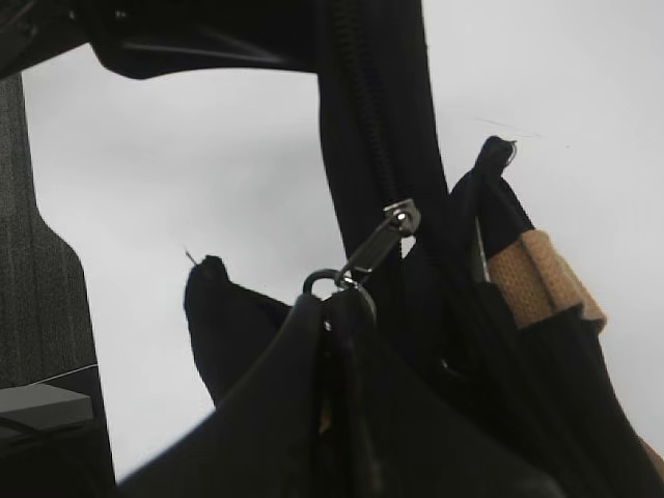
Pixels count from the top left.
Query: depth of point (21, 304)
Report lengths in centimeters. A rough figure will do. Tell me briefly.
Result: Seen from the camera, point (21, 304) lies at a depth of 121 centimetres.
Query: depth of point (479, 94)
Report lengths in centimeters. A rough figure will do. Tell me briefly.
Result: Seen from the camera, point (479, 94) lies at a depth of 41 centimetres.
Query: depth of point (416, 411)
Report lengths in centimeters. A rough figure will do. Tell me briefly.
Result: Seen from the camera, point (416, 411) lies at a depth of 7 centimetres.
